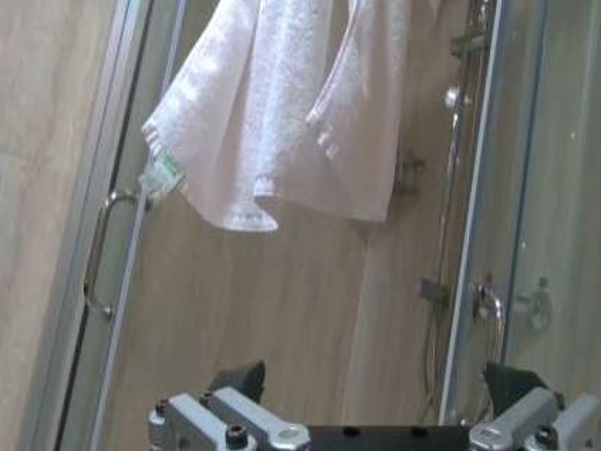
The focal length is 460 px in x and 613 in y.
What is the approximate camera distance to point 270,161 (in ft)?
1.656

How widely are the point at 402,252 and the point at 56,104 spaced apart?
969 mm

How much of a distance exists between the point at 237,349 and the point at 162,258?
0.954 ft

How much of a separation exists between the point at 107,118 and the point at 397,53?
81.9 cm

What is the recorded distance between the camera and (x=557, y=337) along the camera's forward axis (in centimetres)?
86.3

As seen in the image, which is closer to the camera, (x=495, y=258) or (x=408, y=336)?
(x=495, y=258)

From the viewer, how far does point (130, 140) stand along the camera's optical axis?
81.9cm

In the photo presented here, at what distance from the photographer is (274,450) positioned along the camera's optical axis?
12.8cm

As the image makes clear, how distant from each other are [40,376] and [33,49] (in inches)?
21.57

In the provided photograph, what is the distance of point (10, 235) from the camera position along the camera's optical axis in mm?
1086

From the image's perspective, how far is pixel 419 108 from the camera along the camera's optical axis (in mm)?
1452

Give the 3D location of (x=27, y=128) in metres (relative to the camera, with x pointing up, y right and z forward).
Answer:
(0.163, -0.606, 1.102)

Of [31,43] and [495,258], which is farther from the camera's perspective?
[31,43]

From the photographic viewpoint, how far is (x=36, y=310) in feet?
3.631

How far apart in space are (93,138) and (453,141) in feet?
3.103

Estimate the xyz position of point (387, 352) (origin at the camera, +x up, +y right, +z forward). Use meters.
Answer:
(-0.290, 0.268, 1.397)

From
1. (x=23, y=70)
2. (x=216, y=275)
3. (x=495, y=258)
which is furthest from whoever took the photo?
(x=216, y=275)

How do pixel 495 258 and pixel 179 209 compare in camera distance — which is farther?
pixel 179 209

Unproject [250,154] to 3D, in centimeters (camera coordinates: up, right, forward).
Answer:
(6.9, -6.2, 60.5)

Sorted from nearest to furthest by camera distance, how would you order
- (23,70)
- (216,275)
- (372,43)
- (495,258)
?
(372,43) < (495,258) < (23,70) < (216,275)

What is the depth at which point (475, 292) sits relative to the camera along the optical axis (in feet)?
2.103

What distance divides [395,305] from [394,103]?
3.050 ft

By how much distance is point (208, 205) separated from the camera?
597mm
